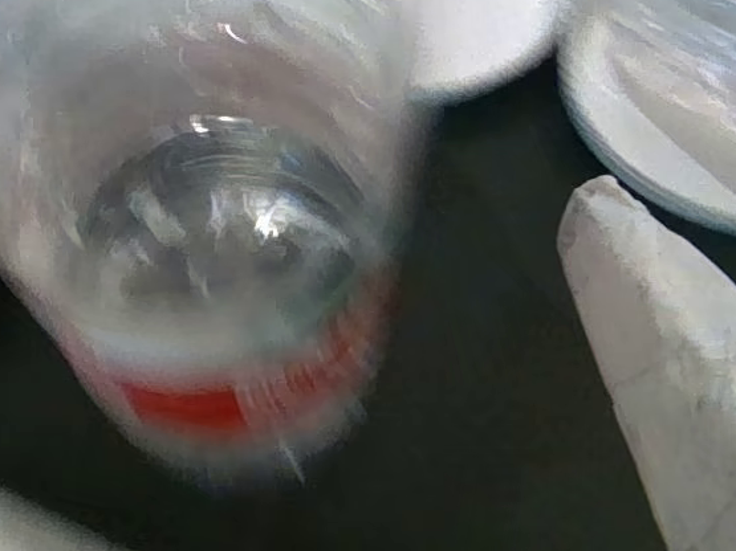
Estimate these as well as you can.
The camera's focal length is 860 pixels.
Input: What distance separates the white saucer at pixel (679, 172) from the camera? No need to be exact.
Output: Close to 0.25 m.
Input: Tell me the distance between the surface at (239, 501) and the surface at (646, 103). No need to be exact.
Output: Around 0.15 m.
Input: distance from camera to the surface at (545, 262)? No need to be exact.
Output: Estimated at 0.24 m.
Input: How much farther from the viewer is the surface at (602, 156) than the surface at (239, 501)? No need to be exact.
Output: 0.05 m behind.
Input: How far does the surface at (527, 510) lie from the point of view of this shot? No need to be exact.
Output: Maybe 0.21 m.
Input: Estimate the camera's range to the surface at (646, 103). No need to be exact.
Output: The surface at (646, 103) sits about 0.25 m away.
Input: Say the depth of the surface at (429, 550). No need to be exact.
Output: Maybe 0.21 m.
